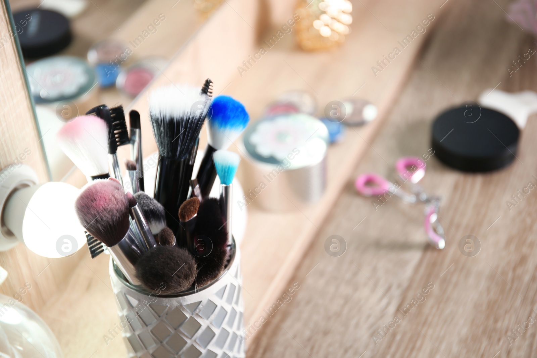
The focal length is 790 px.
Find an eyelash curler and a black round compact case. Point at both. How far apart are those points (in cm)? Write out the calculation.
Eyelash curler: at (415, 195), depth ≈ 71.0 cm
Black round compact case: at (475, 138), depth ≈ 74.3 cm
Offset in the image plane ≈ 8.2 cm
Depth offset = 74.3 − 71.0 = 3.3 cm
Straight-line distance = √(offset in the image plane² + depth offset²) = √(8.2² + 3.3²) = 8.8 cm
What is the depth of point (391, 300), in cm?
62.7
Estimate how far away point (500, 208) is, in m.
0.703
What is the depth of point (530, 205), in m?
0.708
